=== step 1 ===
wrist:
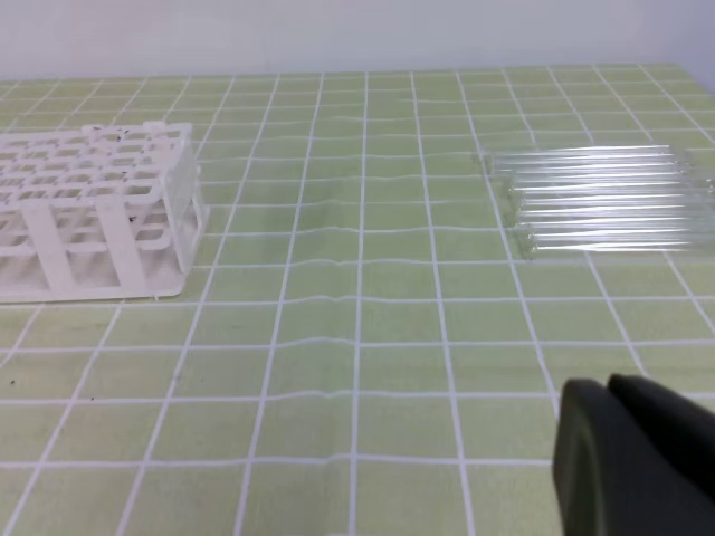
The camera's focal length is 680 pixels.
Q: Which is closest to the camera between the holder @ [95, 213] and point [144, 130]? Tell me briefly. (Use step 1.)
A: It's the holder @ [95, 213].
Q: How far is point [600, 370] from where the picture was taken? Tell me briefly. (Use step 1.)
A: The depth is 343 mm.
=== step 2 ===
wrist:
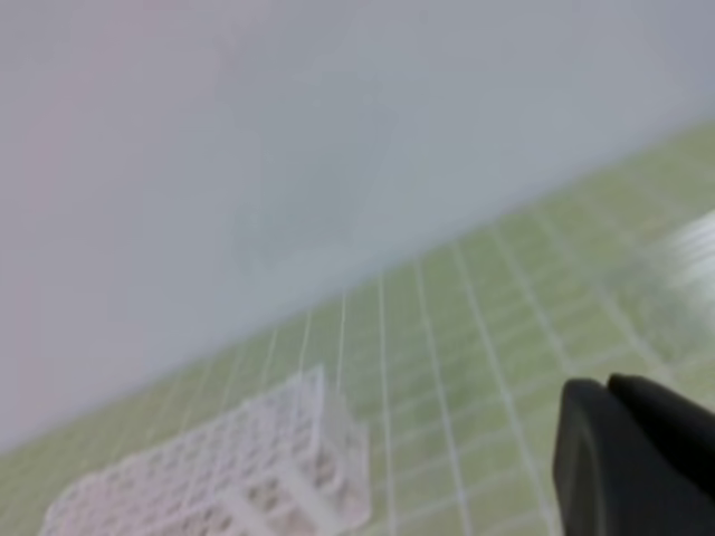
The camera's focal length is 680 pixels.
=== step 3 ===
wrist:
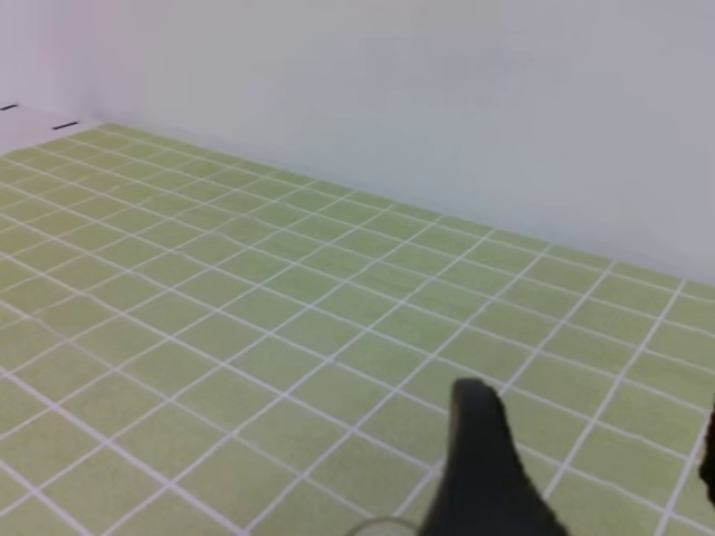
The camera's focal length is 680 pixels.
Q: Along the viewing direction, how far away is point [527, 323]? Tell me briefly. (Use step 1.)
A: Roughly 375 mm.
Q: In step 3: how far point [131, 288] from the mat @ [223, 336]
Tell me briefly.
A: Looks like 97 mm.
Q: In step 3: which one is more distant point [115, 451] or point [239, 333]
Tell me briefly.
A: It's point [239, 333].
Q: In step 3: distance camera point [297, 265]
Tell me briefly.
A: The depth is 503 mm.
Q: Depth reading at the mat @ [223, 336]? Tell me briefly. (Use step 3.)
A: The camera is 422 mm from the mat @ [223, 336].
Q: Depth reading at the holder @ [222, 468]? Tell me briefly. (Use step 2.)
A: I'd estimate 473 mm.
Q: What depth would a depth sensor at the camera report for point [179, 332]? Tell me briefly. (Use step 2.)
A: 848 mm.
